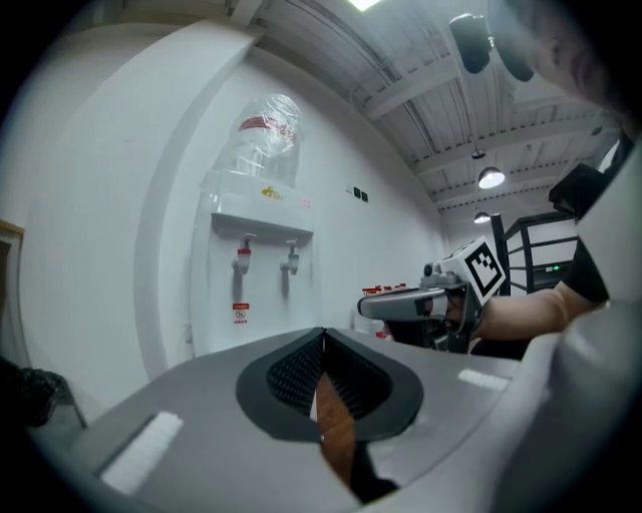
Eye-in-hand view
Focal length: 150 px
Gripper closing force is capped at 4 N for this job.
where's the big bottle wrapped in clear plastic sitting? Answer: It's on top of the white water dispenser.
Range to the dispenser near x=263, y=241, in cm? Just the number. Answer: 33.7
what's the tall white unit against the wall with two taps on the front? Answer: It's a water dispenser.
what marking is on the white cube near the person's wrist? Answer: It has a black and white square fiducial-style marker on it.
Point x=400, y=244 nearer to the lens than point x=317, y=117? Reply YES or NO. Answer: NO.
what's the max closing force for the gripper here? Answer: The closing force is capped at 4 N.
